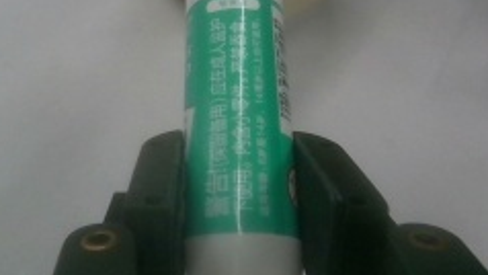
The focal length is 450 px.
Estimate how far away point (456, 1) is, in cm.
25.1
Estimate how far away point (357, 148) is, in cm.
19.3
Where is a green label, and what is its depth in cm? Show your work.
Location: (238, 115)
Edges: (187, 114), (288, 112)
Span in the image = √((288 - 187)² + (114 - 112)²) = 101 px
Actual span ≈ 2.1 cm
Depth = focal length · actual span / span in the image = 450 · 2.1 / 101 = 9.4 cm
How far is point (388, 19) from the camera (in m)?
0.234
